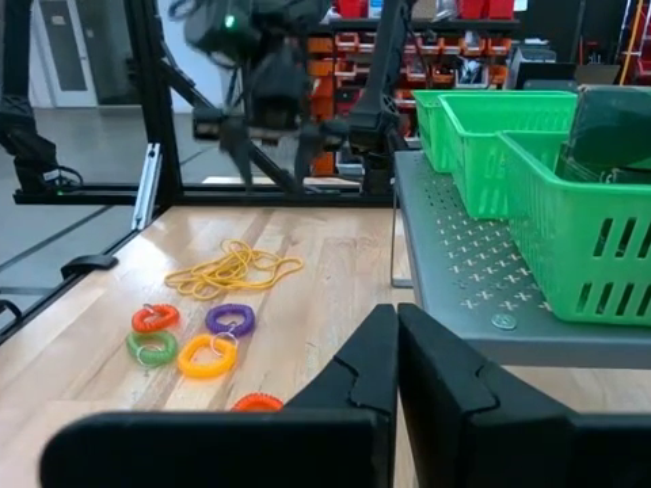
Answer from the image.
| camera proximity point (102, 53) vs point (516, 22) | point (516, 22) |
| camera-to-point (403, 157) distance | 42 centimeters |
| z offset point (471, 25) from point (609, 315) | 201 centimeters |
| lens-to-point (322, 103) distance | 274 centimeters |
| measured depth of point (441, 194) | 31 centimeters |
